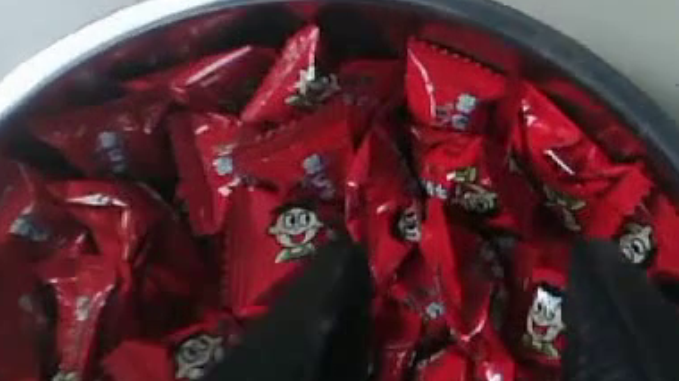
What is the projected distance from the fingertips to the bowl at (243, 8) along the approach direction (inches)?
4.2 in
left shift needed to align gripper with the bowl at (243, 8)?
Yes
